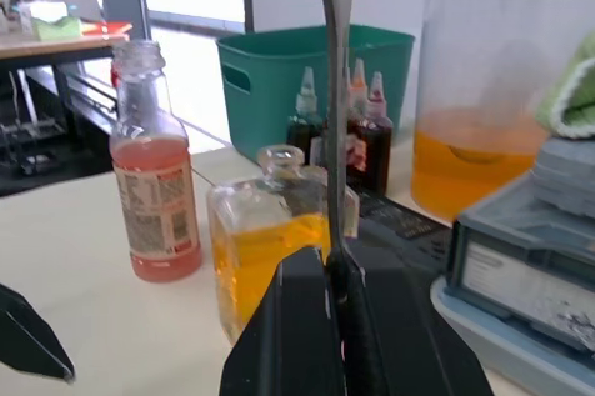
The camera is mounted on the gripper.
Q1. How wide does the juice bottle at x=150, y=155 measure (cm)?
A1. 5.8 cm

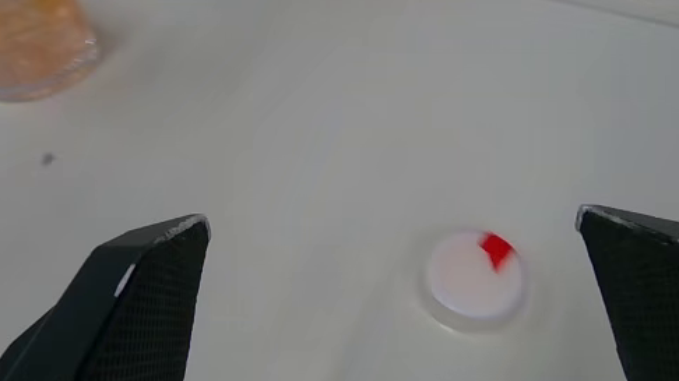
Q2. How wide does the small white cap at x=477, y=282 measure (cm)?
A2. 3.4 cm

